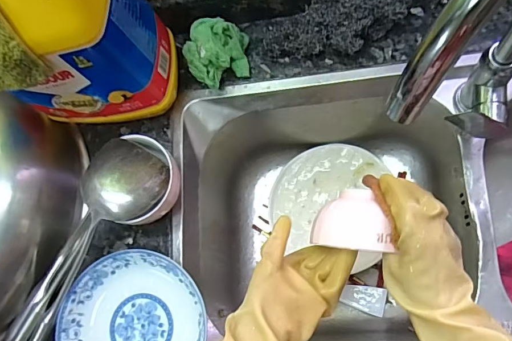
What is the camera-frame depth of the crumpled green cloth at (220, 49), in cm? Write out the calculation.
Edge pixels: (216, 17), (216, 89)
Real size across the line of sight ≈ 9.8 cm
Apparent size = 89 - 17 = 72 px
Focal length ≈ 390 px
Distance = focal length × real size / apparent size = 390 × 9.8 / 72 = 53.1 cm
